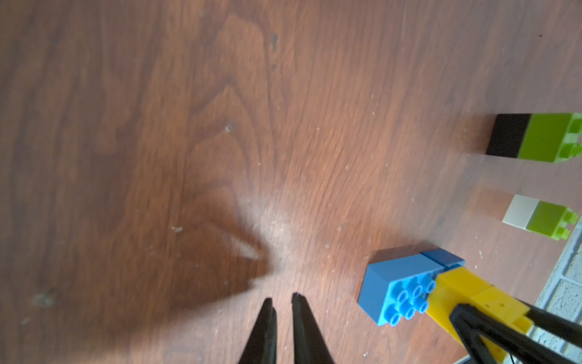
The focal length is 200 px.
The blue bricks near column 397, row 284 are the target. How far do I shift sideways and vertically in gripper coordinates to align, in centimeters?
You'd move 7.2 centimetres to the right and 2.7 centimetres down.
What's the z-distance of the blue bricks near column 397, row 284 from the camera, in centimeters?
It's about 13.3 centimetres away.
